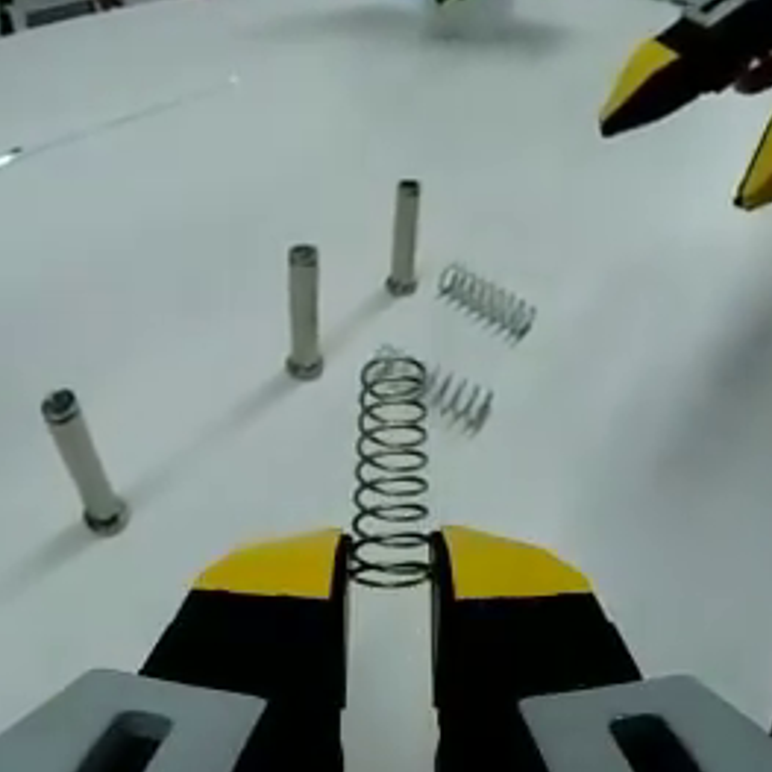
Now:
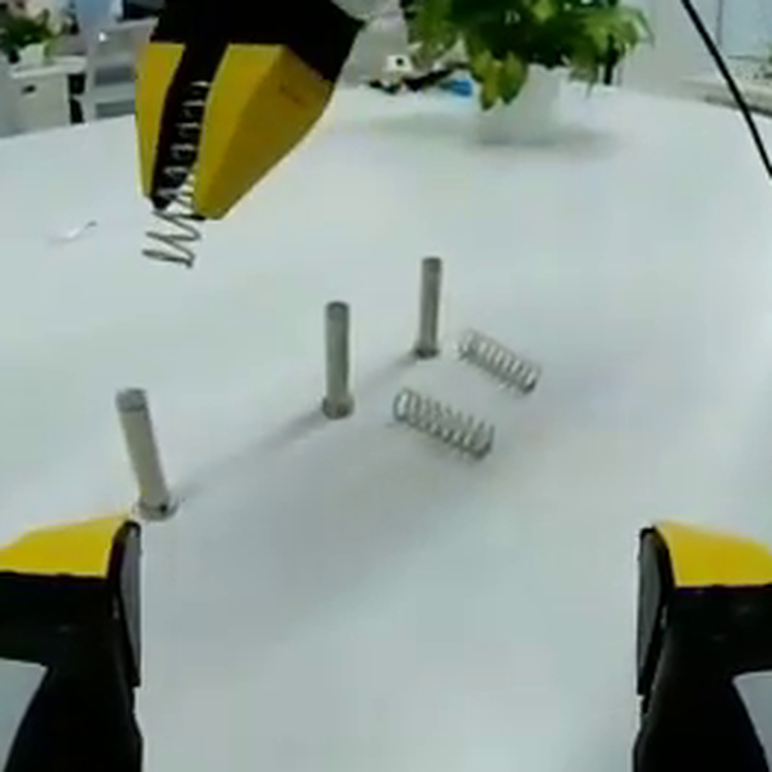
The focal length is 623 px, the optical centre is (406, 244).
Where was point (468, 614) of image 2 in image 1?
hidden
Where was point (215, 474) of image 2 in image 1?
[172, 466]
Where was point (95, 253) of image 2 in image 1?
[30, 185]
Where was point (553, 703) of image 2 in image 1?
hidden
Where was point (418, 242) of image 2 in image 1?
[382, 160]
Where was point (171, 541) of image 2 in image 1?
[136, 557]
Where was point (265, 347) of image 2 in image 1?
[218, 292]
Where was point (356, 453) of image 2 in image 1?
[333, 423]
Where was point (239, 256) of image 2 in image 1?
[181, 183]
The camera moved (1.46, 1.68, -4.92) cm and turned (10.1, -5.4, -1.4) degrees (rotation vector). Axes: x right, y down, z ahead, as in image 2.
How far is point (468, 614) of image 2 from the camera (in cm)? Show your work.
Match in image 1: hidden, so can't triangulate
Estimated depth ≈ 19.0 cm
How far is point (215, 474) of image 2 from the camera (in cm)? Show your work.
Match in image 1: (172, 466)
Lens distortion: too large to triangulate
Estimated depth ≈ 25.3 cm
